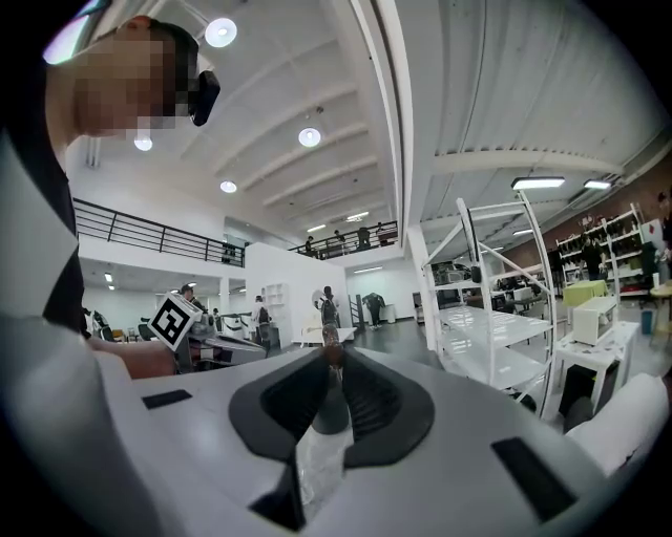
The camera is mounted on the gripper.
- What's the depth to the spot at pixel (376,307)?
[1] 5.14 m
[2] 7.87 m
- 1
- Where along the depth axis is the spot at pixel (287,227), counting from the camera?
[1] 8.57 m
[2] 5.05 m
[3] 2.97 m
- 1
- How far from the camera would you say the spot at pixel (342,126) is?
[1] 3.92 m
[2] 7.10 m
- 1
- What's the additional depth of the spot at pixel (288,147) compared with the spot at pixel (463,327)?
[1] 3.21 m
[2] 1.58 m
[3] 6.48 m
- 1
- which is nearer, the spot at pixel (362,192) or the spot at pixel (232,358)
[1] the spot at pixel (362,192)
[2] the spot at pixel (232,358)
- 2
